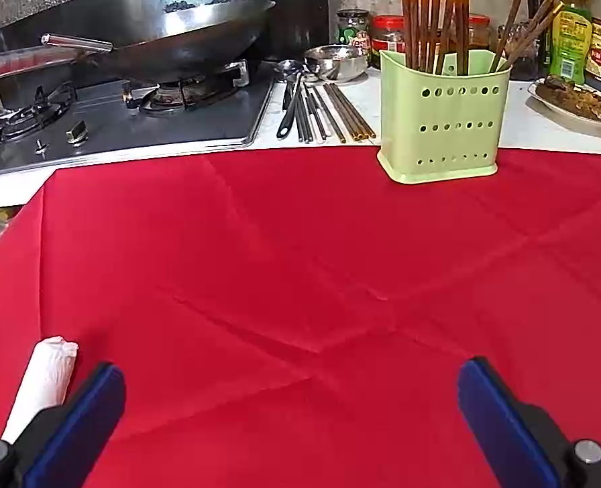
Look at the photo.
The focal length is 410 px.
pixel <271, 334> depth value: 32.6 centimetres.
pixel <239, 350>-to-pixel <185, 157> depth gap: 25.0 centimetres.
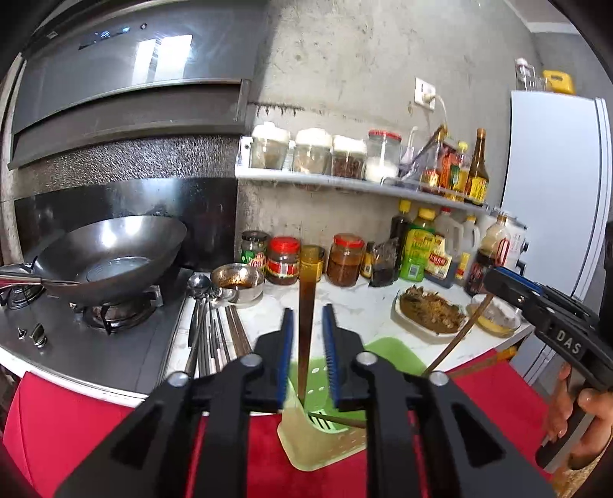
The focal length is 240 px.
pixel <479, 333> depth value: 48.4 centimetres.
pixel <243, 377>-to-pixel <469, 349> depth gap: 36.4 centimetres.
